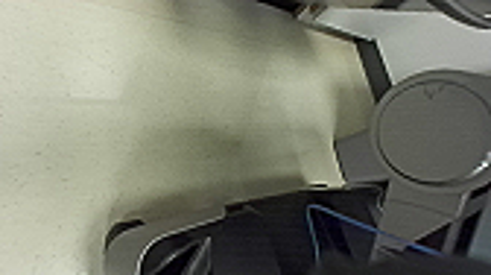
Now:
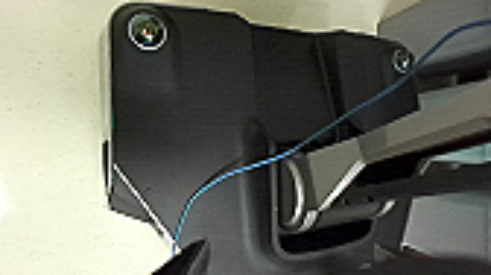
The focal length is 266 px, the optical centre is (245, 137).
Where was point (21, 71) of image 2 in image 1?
out of view
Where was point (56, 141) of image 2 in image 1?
out of view
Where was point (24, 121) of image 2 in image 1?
out of view
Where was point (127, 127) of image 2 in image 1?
out of view
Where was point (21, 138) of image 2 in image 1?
out of view
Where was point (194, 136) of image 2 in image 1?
out of view
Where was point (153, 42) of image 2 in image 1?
out of view
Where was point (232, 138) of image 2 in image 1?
out of view
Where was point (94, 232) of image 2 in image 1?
out of view
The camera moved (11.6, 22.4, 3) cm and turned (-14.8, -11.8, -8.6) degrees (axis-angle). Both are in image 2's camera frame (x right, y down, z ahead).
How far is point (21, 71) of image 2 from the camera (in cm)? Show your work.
In image 1: out of view, so can't triangulate
Estimated depth ~ 57.1 cm
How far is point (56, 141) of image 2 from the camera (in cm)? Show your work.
In image 1: out of view, so can't triangulate
Estimated depth ~ 58.9 cm
